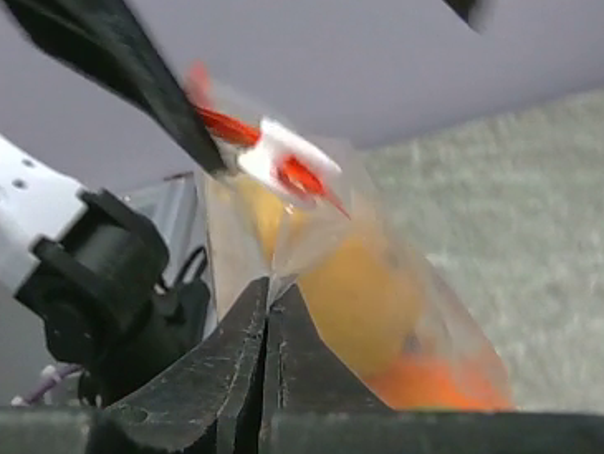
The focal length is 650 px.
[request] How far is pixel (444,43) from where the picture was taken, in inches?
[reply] 24.7 inches
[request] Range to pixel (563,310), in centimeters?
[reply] 42.8 centimeters
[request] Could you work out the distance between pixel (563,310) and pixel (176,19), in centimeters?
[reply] 43.2 centimeters
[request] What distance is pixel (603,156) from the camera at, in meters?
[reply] 0.538 meters
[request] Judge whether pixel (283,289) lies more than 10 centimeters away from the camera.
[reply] yes
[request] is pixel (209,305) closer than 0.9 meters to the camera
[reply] yes
